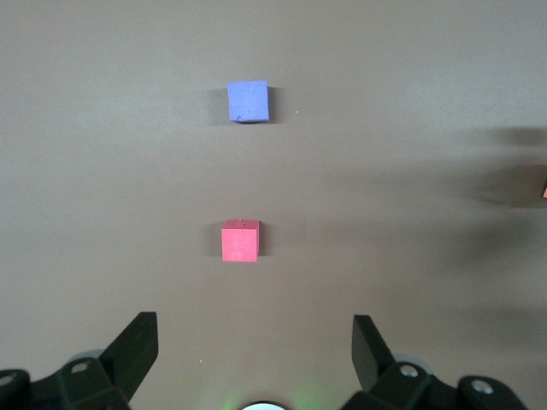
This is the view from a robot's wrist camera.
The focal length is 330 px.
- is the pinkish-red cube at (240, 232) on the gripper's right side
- no
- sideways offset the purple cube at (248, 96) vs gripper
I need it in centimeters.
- left: 3.4 centimetres
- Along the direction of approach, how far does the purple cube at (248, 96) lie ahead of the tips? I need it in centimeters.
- 37.1 centimetres
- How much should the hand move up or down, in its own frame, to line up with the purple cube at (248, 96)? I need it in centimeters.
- up: 20.6 centimetres
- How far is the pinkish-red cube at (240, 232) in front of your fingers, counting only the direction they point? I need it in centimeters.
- 39.9 centimetres
